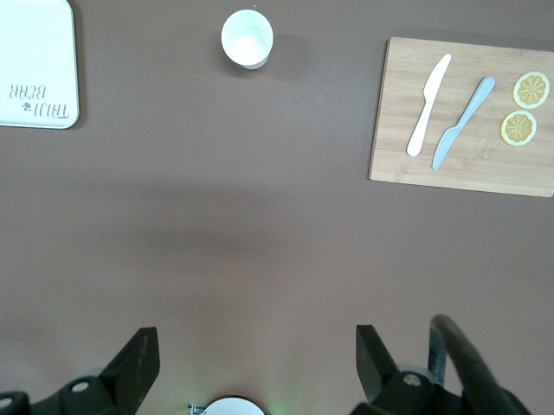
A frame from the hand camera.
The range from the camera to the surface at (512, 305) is 647 millimeters.
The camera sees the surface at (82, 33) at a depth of 568 millimeters.
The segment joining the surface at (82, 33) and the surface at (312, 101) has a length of 410 millimeters.
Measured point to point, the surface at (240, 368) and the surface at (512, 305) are 555 millimeters apart.
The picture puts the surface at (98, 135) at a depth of 600 millimeters.
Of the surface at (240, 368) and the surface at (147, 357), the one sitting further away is the surface at (240, 368).
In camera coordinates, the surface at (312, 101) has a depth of 583 millimeters.
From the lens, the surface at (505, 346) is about 664 millimeters away.
